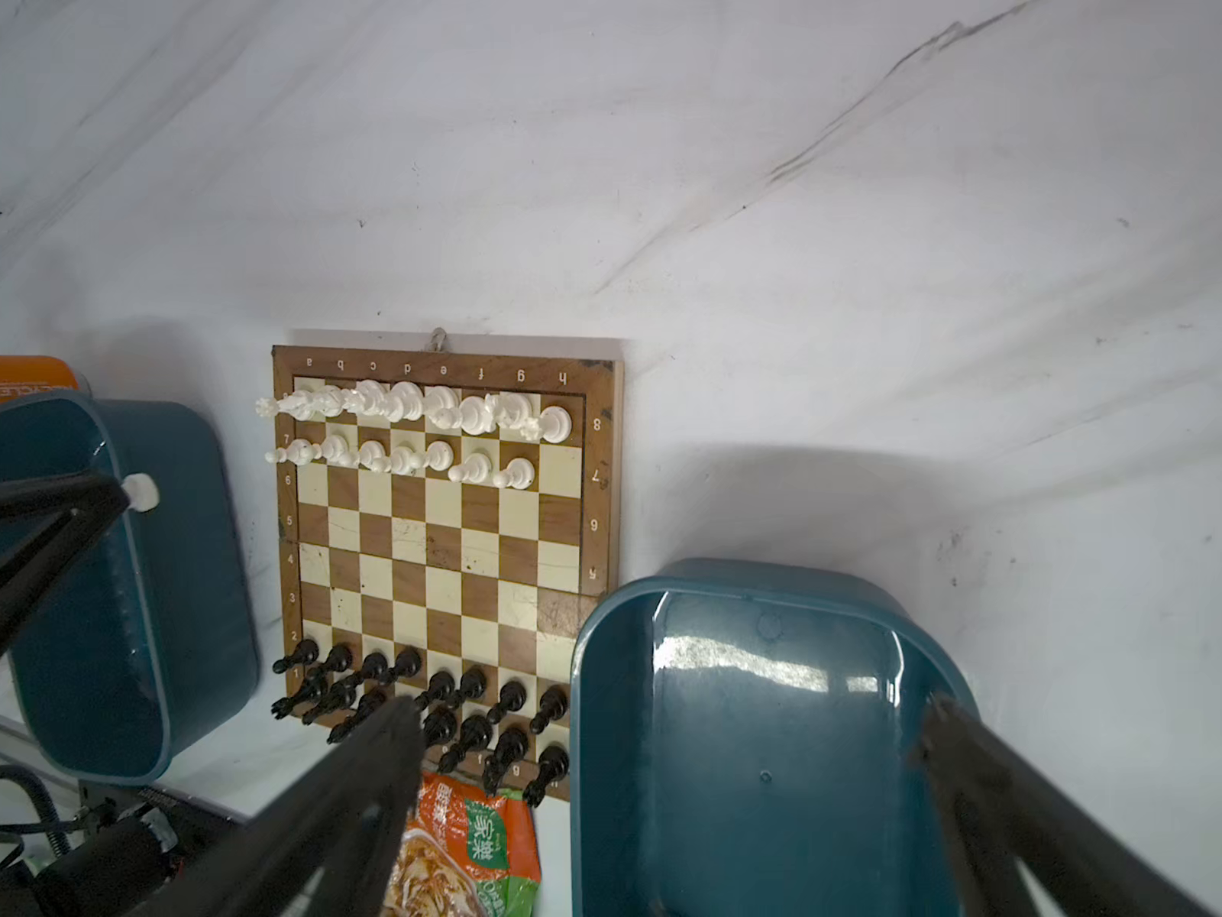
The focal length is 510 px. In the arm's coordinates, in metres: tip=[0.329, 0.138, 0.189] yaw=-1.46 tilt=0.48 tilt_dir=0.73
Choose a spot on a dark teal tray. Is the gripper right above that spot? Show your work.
Dark teal tray: pixel (759, 676)
Where the gripper would land: (765, 510)
Gap right in the image ≈ -0.001 m
Gap up in the image ≈ -0.082 m
Image right, in the arm's axes = (cos(yaw), sin(yaw)) = (cos(-1.46), sin(-1.46)) = (0.111, -0.994)
Image up, in the arm's axes = (-sin(yaw), cos(yaw)) = (0.994, 0.111)
Move = gap right * image right + gap up * image up = -0.001 * (0.111, -0.994) + (-0.082) * (0.994, 0.111) = (-0.082, -0.008) m
Target = tip + move = (0.329, 0.138) + (-0.082, -0.008) = (0.247, 0.130) m
Length of the move = sqrt((-0.082)^2 + (-0.008)^2) = 0.082 m
Lined up (within 0.02 m)? 0.082 >= 0.02, so no
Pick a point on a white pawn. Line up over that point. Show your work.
White pawn: pixel (515, 475)
Where the gripper would land: (765, 510)
Gap right in the image ≈ -0.130 m
Gap up in the image ≈ 0.015 m
Image right, in the arm's axes = (cos(yaw), sin(yaw)) = (cos(-1.46), sin(-1.46)) = (0.111, -0.994)
Image up, in the arm's axes = (-sin(yaw), cos(yaw)) = (0.994, 0.111)
Move = gap right * image right + gap up * image up = -0.130 * (0.111, -0.994) + 0.015 * (0.994, 0.111) = (0.000, 0.131) m
Target = tip + move = (0.329, 0.138) + (0.000, 0.131) = (0.329, 0.269) m
Length of the move = sqrt(0.000^2 + 0.131^2) = 0.131 m
Lined up to begin with (within 0.02 m)? 0.131 >= 0.02, so no
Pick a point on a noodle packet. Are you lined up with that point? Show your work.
Noodle packet: pixel (464, 870)
Where the gripper would land: (765, 510)
Gap right in the image ≈ -0.185 m
Gap up in the image ≈ -0.227 m
Image right, in the arm's axes = (cos(yaw), sin(yaw)) = (cos(-1.46), sin(-1.46)) = (0.111, -0.994)
Image up, in the arm's axes = (-sin(yaw), cos(yaw)) = (0.994, 0.111)
Move = gap right * image right + gap up * image up = -0.185 * (0.111, -0.994) + (-0.227) * (0.994, 0.111) = (-0.246, 0.159) m
Target = tip + move = (0.329, 0.138) + (-0.246, 0.159) = (0.083, 0.297) m
Length of the move = sqrt((-0.246)^2 + 0.159^2) = 0.293 m
Lined up (within 0.02 m)? 0.293 >= 0.02, so no
